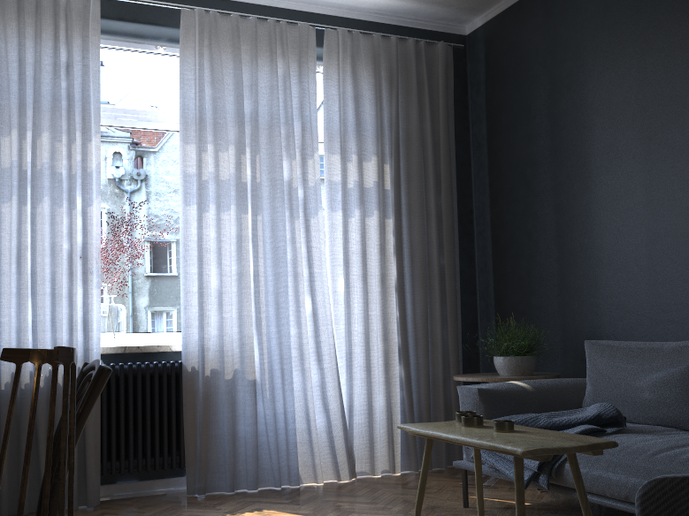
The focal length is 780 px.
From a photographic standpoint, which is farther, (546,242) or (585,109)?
(546,242)

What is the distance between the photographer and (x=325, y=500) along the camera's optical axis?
407 cm

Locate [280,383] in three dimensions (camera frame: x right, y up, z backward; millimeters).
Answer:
(-371, -734, -4551)

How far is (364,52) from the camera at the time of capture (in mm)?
5026

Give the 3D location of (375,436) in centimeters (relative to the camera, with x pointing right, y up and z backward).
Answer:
(19, -109, -473)

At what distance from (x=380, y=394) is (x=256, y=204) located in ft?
4.57

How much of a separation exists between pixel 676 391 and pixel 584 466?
0.62 m

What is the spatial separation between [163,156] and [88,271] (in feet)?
3.23

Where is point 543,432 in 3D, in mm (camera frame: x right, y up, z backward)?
(598, -525, -2342)

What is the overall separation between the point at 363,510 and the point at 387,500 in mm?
250

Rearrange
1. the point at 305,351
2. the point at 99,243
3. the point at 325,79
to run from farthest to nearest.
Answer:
the point at 325,79
the point at 305,351
the point at 99,243

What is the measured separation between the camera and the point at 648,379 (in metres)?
3.42

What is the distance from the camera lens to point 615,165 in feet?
13.8

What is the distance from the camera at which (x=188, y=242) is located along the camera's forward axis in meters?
4.43

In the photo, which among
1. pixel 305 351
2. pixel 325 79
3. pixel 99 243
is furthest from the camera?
pixel 325 79

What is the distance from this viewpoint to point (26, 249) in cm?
406

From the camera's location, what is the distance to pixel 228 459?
171 inches

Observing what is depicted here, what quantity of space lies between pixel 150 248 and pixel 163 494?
144cm

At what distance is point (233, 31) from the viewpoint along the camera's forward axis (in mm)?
4652

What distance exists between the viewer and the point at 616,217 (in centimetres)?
417

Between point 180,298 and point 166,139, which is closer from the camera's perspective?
point 180,298

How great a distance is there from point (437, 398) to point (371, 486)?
80 centimetres

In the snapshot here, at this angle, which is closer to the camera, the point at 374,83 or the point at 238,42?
the point at 238,42
